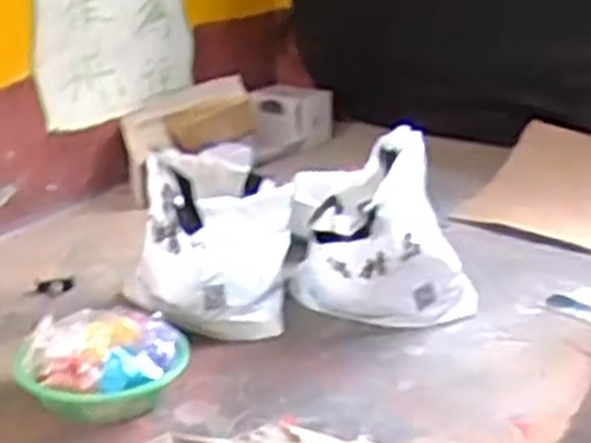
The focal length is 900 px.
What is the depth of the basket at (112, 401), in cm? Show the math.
Endpoints: (12, 372), (189, 364)
True size: about 24.6 cm
Apparent size = sqrt((189 - 12)^2 + (372 - 364)^2) = 177 px
Depth = focal length * true size / apparent size = 900 * 24.6 / 177 = 125.1 cm
